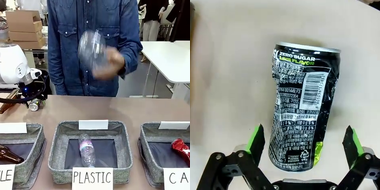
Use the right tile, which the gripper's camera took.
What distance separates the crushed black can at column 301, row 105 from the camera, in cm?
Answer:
10.5 centimetres.
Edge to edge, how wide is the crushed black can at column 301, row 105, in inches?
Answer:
1.7 inches.
